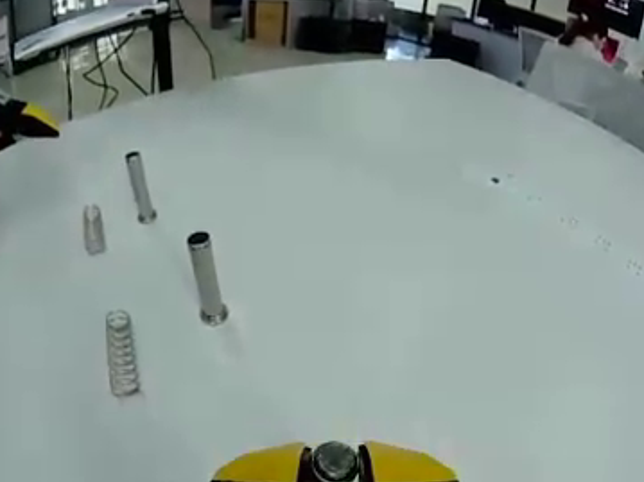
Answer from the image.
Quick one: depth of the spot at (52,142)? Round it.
Roughly 17 inches.
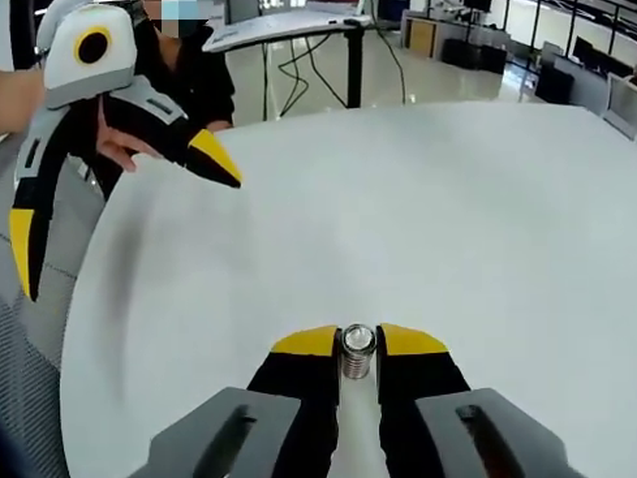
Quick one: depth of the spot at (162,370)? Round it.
Roughly 6 inches.
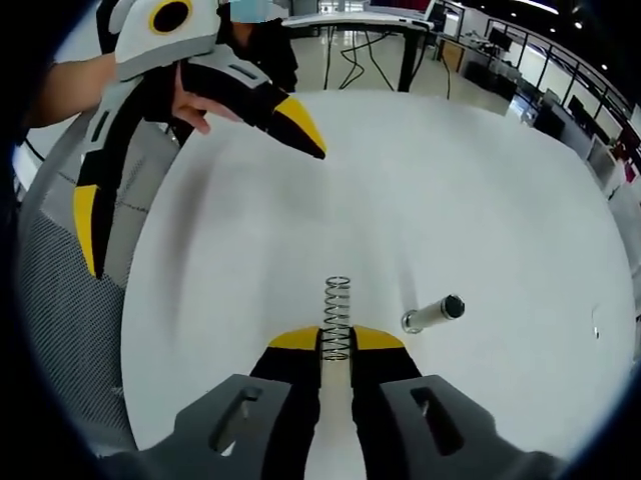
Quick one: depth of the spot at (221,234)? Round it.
Roughly 7 inches.
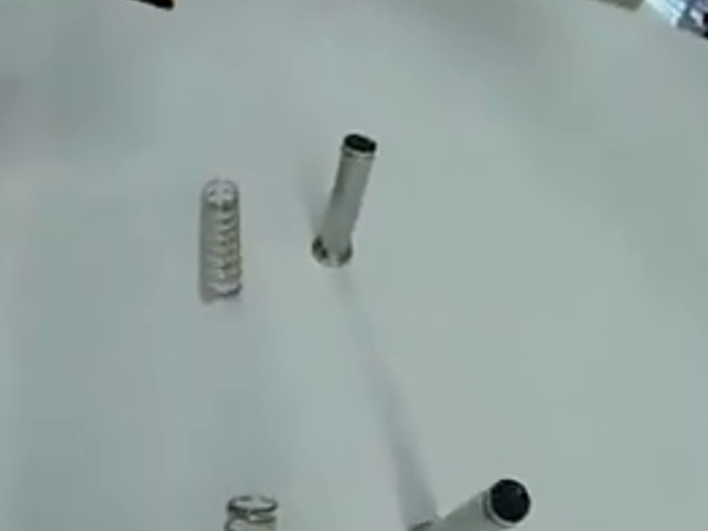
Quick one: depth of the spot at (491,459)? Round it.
Roughly 8 inches.
